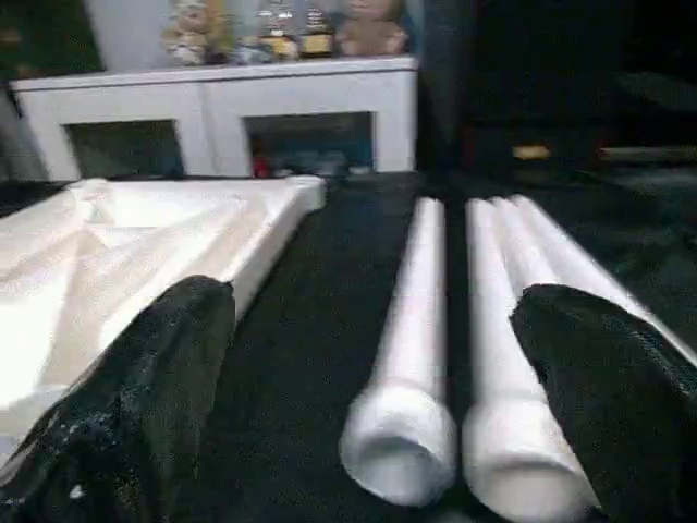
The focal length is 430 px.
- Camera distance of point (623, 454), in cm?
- roughly 7.0 cm
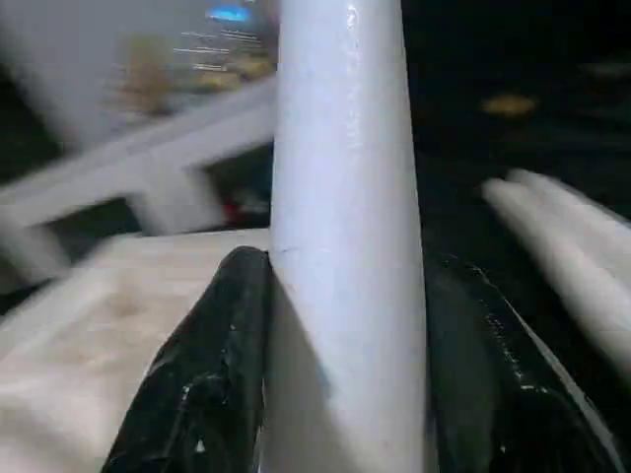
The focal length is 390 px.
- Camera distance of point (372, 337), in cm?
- roughly 9.1 cm
